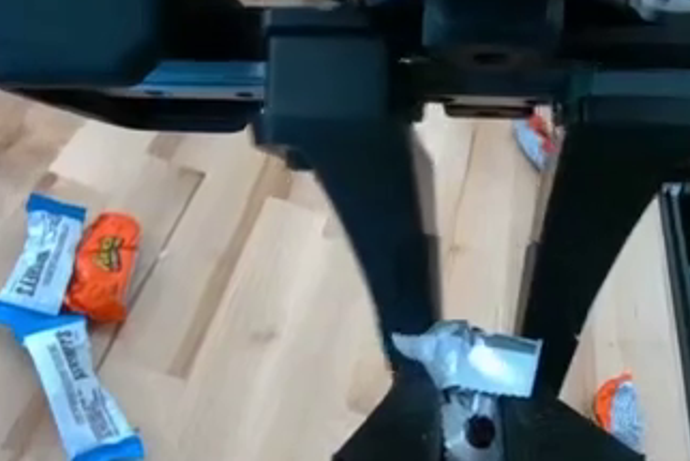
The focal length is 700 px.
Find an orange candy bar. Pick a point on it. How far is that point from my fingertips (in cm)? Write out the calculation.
Where the fingertips would meet: at (471, 404), depth ≈ 11.0 cm
Orange candy bar: at (103, 275), depth ≈ 37.8 cm
Ahead = object depth - fingertip depth = 37.8 - 11.0 = 26.8 cm
Right of the fingertips ≈ -17.5 cm
Down from the fingertips ≈ -2.3 cm
Straight-line distance = √(ahead² + right² + down²) = √(26.8² + (-17.5)² + (-2.3)²) = 32.1 cm
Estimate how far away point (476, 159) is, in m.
0.576
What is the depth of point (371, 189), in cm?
12.8
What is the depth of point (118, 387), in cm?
35.9
